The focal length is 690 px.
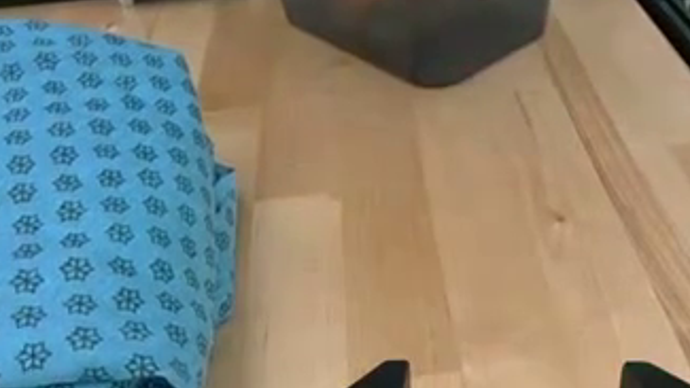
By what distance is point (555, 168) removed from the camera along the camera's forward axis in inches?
18.44

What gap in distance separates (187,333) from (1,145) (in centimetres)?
13.7

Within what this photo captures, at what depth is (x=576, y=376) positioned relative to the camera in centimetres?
31.6

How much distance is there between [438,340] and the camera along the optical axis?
34.5cm

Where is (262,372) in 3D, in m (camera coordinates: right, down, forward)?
(-0.040, 0.088, 0.338)

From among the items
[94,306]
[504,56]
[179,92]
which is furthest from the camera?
[504,56]

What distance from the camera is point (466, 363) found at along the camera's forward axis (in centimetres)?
32.9

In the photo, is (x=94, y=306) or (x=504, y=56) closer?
(x=94, y=306)

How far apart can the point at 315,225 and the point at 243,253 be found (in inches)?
1.87

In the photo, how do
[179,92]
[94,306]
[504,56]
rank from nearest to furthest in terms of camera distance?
[94,306]
[179,92]
[504,56]

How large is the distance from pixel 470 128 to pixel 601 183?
0.115m

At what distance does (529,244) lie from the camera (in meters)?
0.401

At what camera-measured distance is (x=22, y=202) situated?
33.2 cm

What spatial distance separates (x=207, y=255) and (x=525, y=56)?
387mm

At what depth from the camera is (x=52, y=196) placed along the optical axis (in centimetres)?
33.5

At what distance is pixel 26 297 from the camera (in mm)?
294

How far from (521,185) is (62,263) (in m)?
0.280

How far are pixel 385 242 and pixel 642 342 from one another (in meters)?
0.159

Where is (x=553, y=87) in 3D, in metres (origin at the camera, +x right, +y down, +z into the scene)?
(0.174, -0.089, 0.568)

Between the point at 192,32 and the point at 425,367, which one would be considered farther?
the point at 192,32

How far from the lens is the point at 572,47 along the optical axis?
0.636 metres

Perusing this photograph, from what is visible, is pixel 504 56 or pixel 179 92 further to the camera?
pixel 504 56

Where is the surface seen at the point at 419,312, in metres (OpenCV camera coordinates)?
(0.040, 0.064, 0.362)
